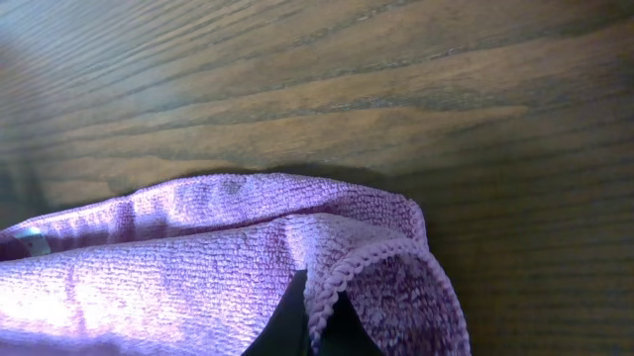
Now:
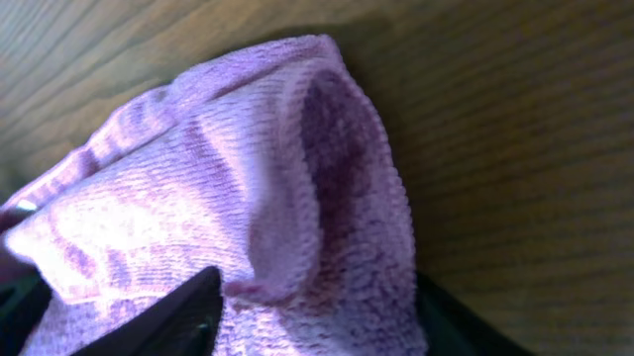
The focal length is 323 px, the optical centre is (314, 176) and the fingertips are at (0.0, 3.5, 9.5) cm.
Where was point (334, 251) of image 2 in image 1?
out of view
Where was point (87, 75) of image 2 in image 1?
[151, 131]
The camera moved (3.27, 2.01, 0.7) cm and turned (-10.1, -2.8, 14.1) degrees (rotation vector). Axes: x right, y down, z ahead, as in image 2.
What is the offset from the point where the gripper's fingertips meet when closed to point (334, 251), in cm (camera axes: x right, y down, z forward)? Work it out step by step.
In image 1: out of view, so can't triangulate
Depth ≈ 8.7 cm
Right of the camera = (x - centre x) × depth / focal length = (334 - 314) × 8.7 / 323 = 0.5 cm
Down from the camera = (y - centre y) × depth / focal length = (251 - 176) × 8.7 / 323 = 2.0 cm
Offset = (right, down, depth) - fingertips = (0.5, 2.0, 8.7) - (0.0, 3.5, 9.5) = (0.5, -1.5, -0.8) cm
Between the fingers? maybe
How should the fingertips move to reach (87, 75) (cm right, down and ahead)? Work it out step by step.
In image 1: (151, 131)
Lens distortion: small
With the camera's turn undone = (151, 131) rotated by (10.1, 2.8, -14.1) degrees = (153, 114)
Parallax in x = 153 - 87 = 66 px
Pixels from centre = 153 - 314 = -161 px
Depth = (focal length × move right - pixels from centre × move ahead) / parallax = (323 × 3.27 - (-161) × 0.7) / 66 = (1056.21 - (-112.7)) / 66 = 1168.91 / 66 = 17.7 cm
Right of the camera ≈ -12.6 cm
Down from the camera ≈ -5.6 cm
Offset = (right, down, depth) - fingertips = (-12.6, -5.6, 17.7) - (0.0, 3.5, 9.5) = (-12.6, -9.1, 8.2) cm
Between the fingers? no
